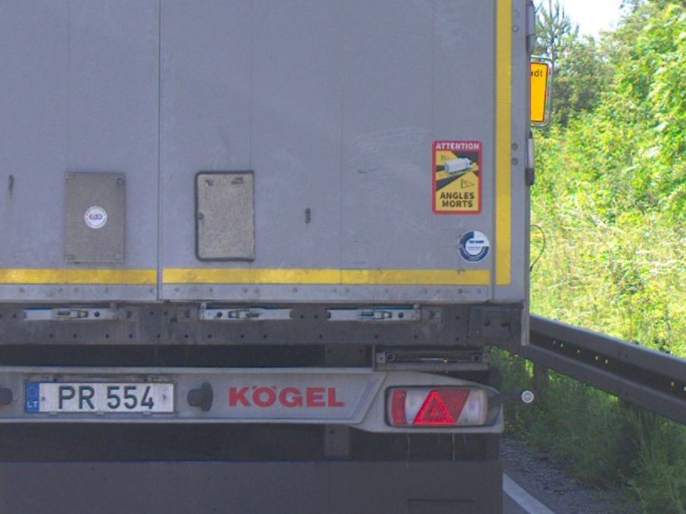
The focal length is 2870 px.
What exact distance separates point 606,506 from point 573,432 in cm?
352

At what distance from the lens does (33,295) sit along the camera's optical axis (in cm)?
964

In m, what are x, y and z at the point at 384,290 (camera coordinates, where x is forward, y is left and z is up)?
(9.72, -0.14, -0.11)

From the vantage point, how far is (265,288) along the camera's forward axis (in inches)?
381

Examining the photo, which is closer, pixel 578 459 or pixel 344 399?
pixel 344 399

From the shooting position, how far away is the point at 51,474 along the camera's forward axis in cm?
1071

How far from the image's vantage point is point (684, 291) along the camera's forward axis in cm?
2751

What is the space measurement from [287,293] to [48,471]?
4.83 feet

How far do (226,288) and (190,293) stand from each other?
0.45 ft

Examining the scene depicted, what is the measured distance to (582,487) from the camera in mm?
15606

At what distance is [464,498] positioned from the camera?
9811mm

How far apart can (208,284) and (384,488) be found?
926 millimetres

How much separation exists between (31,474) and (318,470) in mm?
1090

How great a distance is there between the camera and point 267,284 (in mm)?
9640

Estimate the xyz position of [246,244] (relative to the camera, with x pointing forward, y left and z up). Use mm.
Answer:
(9854, 330, 43)

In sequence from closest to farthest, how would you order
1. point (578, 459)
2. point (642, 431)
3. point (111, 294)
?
1. point (111, 294)
2. point (642, 431)
3. point (578, 459)

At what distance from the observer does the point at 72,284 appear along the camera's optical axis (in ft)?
31.5

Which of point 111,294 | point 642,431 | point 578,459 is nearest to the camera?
point 111,294

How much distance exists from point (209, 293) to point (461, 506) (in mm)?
1135

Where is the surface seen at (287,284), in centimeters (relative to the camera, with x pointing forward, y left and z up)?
(965, 19, -9)

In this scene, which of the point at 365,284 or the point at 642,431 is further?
the point at 642,431

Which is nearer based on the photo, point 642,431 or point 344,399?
point 344,399

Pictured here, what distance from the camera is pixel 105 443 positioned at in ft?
35.6
